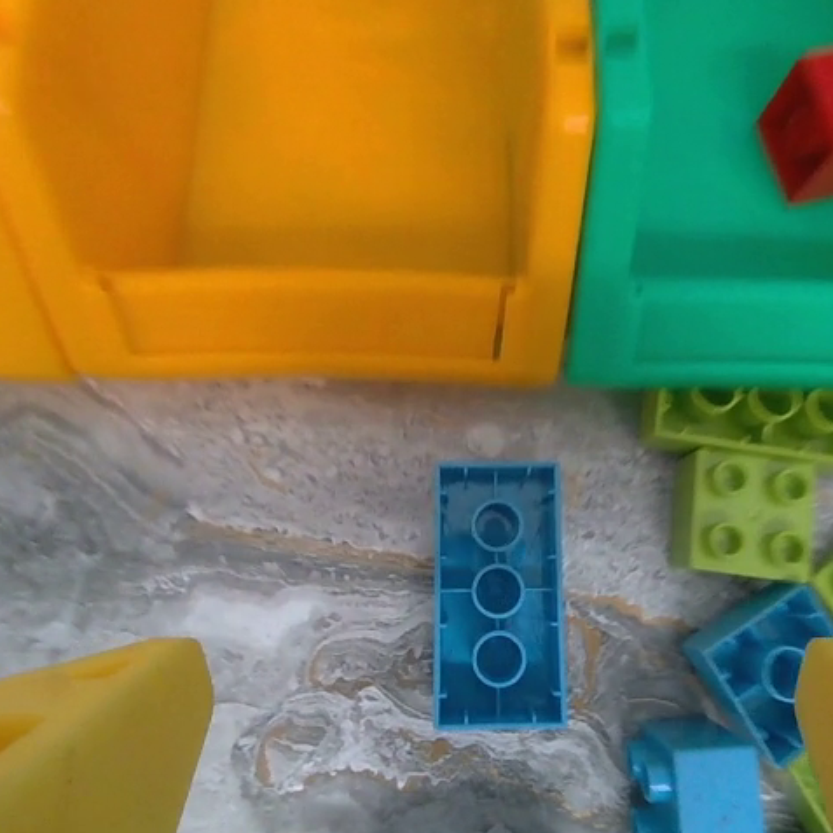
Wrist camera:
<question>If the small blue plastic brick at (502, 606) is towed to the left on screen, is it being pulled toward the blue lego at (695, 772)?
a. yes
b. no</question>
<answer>b</answer>
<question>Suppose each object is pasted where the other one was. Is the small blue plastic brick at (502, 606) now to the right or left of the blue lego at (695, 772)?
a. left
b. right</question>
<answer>b</answer>
